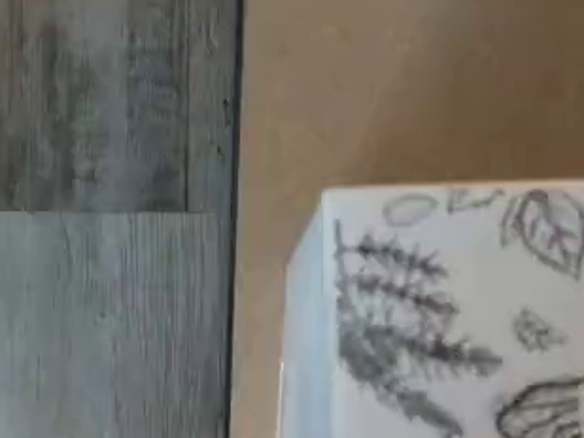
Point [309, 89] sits 30 cm from the camera.
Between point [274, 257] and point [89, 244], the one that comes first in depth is point [274, 257].
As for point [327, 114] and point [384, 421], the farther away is point [327, 114].
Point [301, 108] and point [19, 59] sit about 12 cm from each other.
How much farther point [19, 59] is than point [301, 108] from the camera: 7 cm.
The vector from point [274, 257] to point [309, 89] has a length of 5 cm.
